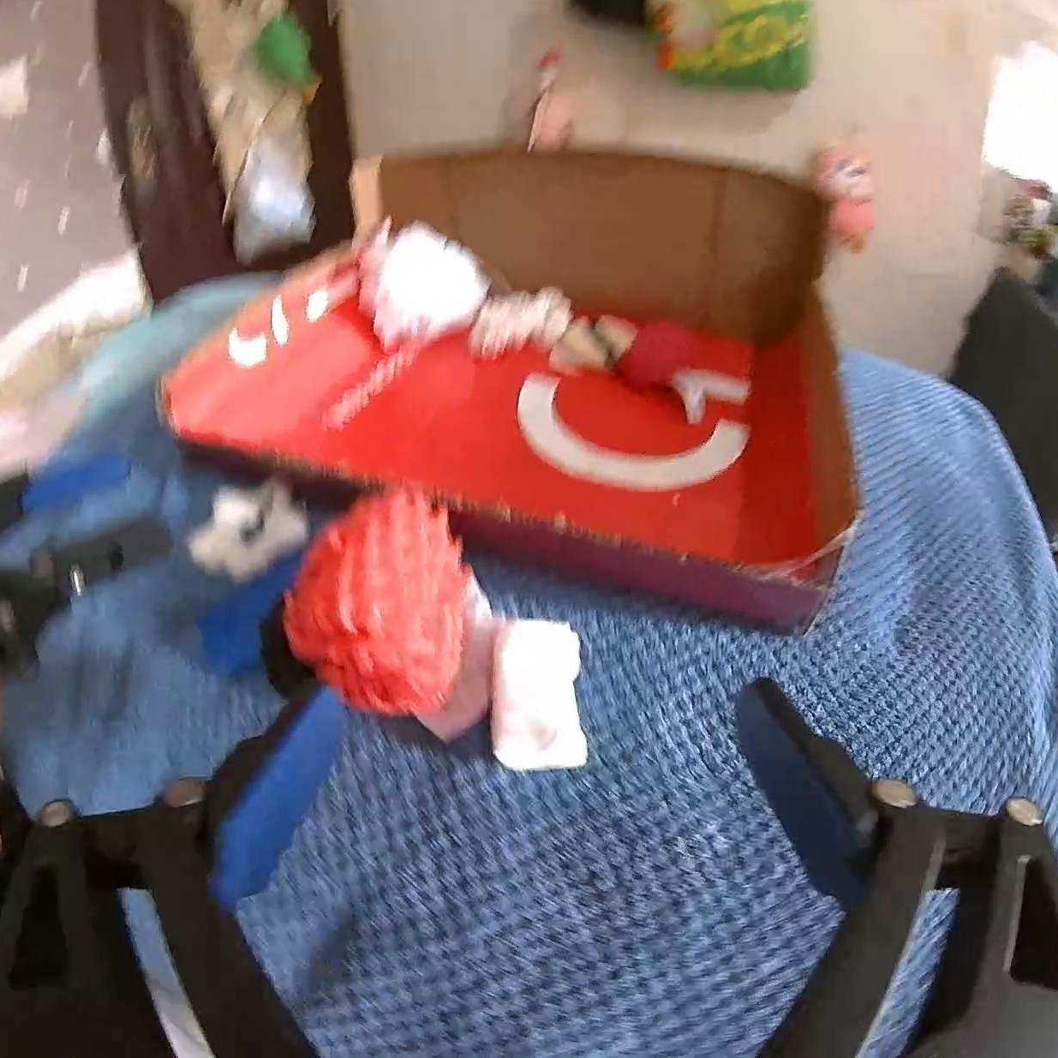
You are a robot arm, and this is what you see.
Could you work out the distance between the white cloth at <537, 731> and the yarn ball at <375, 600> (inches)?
2.6
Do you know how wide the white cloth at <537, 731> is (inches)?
1.1
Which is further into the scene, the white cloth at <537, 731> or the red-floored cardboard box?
red-floored cardboard box
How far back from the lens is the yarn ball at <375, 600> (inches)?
5.6
